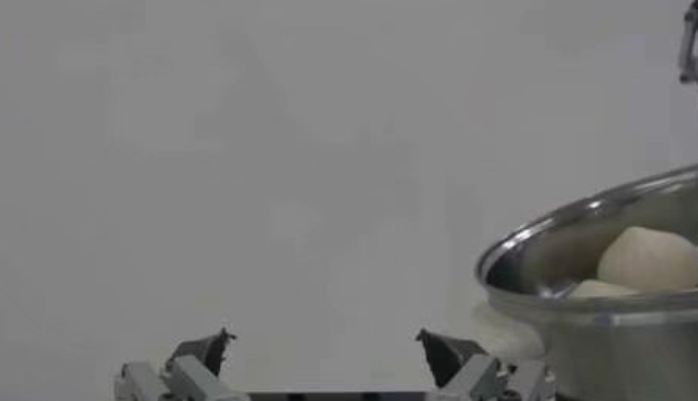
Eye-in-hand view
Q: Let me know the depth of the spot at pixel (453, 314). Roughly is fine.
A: Somewhere near 27 inches.
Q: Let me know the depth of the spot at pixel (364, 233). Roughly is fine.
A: Somewhere near 26 inches.
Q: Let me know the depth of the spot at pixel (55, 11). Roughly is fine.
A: Somewhere near 23 inches.
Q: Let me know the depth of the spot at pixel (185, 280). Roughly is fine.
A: Somewhere near 25 inches.
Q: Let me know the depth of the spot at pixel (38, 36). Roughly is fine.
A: Somewhere near 23 inches.
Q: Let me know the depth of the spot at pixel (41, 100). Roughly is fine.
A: Somewhere near 23 inches.
